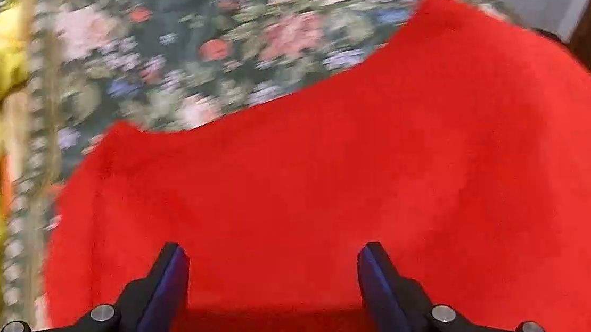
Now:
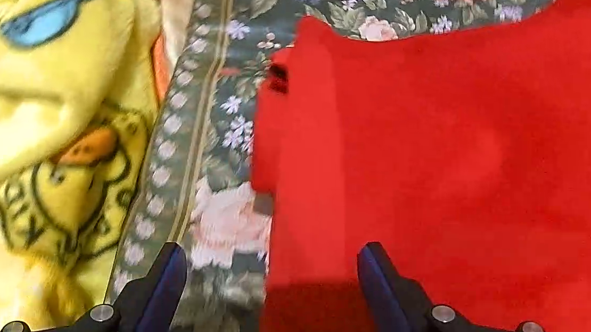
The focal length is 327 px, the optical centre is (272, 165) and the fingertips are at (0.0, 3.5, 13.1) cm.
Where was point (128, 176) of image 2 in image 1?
out of view
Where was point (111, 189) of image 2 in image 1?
out of view
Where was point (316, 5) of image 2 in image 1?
[135, 97]
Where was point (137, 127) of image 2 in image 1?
out of view
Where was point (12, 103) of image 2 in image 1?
out of view
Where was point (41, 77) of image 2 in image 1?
out of view
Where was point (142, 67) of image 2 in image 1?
out of view
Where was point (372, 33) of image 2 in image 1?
[190, 116]
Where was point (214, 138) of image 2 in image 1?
[45, 258]
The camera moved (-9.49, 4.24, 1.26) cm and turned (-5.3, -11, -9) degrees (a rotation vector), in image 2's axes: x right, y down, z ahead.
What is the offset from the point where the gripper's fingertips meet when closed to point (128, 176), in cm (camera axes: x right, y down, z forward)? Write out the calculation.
Same point in image 1: out of view, so can't triangulate
Depth: about 18.2 cm
Right of the camera: about -8.6 cm
Down from the camera: about 0.7 cm
From the fingertips = (right, down, depth) - fingertips = (-8.6, 0.7, 18.2) - (0.0, 3.5, 13.1) = (-8.6, -2.8, 5.1) cm
Between the fingers? no
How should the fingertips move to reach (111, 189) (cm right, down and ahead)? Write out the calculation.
Same point in image 1: out of view, so can't triangulate
Depth: about 17.3 cm
Right of the camera: about -9.3 cm
Down from the camera: about 1.4 cm
From the fingertips = (right, down, depth) - fingertips = (-9.3, 1.4, 17.3) - (0.0, 3.5, 13.1) = (-9.3, -2.1, 4.2) cm
Between the fingers? no
